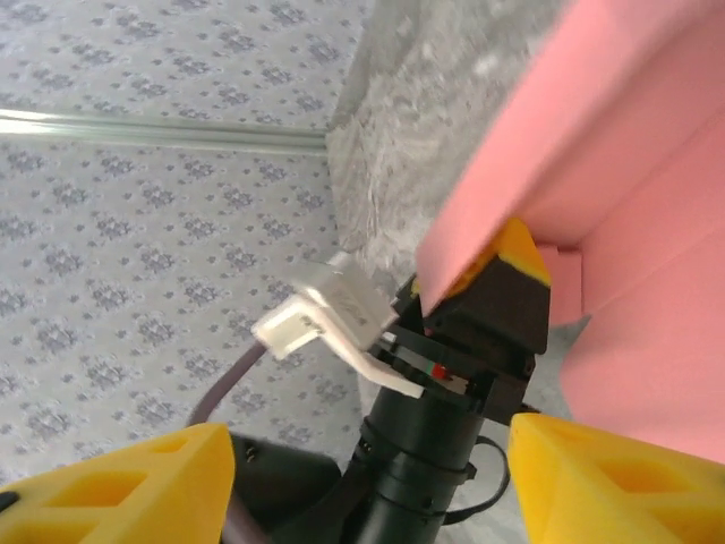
(1) Work out whether the paper box at pixel column 634, row 170 or point column 559, row 116 is the more distant one.
Solution: the paper box at pixel column 634, row 170
(2) Could you figure out which of point column 502, row 152 and point column 97, row 377 is farther away?
Solution: point column 97, row 377
(3) Can you measure the paper box at pixel column 634, row 170 to point column 97, row 377?
Solution: approx. 26.7 inches
(4) Tell me how far into the scene point column 644, row 455 sits, measured from the camera.
Solution: approx. 2.8 inches
(5) Tell me the distance between the camera and point column 231, row 60.
Solution: approx. 26.4 inches
(6) Point column 493, row 306 is how far from the camera?
Solution: approx. 8.4 inches
